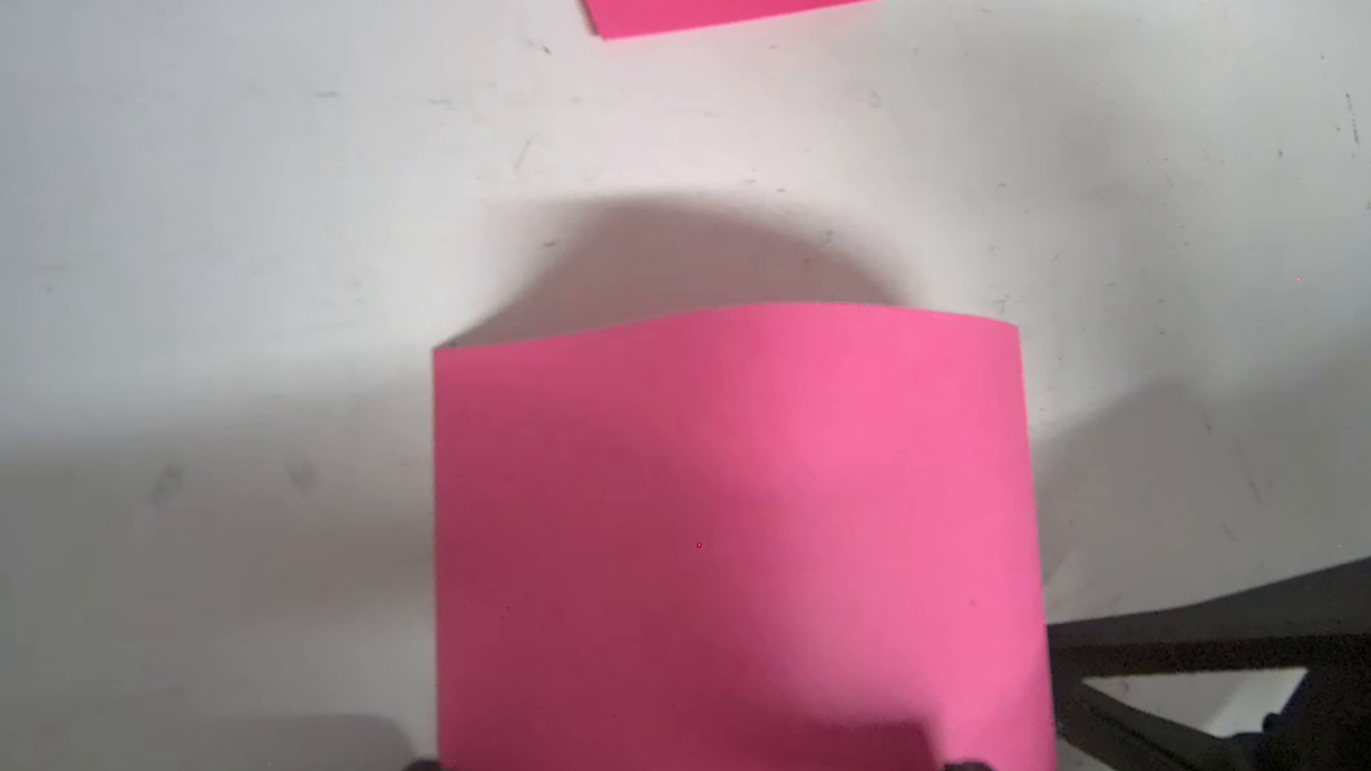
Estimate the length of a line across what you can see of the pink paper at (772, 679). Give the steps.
Physical size ≈ 8.4 cm
Opposite edges: (440, 683), (1047, 676)
Apparent size = √((1047 - 440)² + (683 - 676)²) = 607 px
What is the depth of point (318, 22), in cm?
10.0
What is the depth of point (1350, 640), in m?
0.125
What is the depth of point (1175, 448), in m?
0.205
